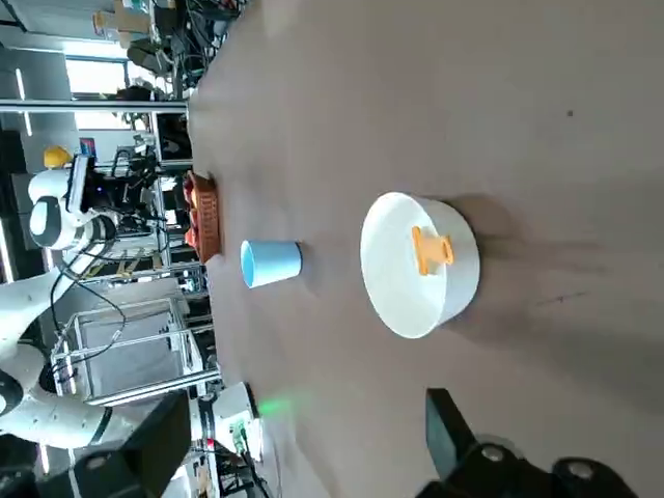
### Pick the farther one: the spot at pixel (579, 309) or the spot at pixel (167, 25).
the spot at pixel (167, 25)

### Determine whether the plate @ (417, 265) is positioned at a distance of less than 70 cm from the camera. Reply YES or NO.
YES

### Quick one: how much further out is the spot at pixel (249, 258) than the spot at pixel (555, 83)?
41.9 cm

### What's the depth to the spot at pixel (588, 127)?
22.3 cm

